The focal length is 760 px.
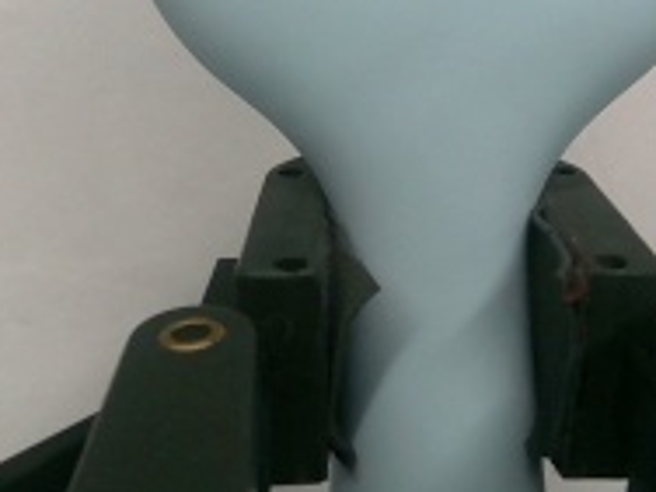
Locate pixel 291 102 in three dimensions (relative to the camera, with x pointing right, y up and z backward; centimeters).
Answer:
(-0.4, 1.5, -8.2)

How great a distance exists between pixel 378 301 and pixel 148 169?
4.26 inches

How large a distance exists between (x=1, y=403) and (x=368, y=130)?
113mm

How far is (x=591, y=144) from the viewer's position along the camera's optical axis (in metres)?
0.185

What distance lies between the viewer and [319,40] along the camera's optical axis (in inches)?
3.05

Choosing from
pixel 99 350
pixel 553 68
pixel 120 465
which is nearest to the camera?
pixel 120 465

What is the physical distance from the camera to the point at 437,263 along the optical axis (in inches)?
3.30

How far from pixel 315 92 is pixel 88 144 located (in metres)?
0.118

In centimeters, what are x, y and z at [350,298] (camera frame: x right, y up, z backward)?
(0.3, -0.6, -8.6)

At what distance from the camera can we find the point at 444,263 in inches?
3.30

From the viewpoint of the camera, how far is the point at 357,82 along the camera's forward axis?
0.258 feet

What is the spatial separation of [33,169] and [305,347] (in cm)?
12.7

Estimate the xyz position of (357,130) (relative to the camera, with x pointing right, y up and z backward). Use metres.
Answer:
(0.003, 0.012, -0.081)

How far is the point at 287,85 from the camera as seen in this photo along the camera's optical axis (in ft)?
0.266

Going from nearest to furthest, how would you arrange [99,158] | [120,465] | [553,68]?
[120,465] → [553,68] → [99,158]

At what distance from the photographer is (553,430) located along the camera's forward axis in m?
0.078

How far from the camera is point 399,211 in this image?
8.3 centimetres

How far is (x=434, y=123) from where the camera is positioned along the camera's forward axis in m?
0.079

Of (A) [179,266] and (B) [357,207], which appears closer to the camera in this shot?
(B) [357,207]

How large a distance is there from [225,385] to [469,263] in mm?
33

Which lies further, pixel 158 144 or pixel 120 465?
pixel 158 144

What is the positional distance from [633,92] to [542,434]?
0.138 metres
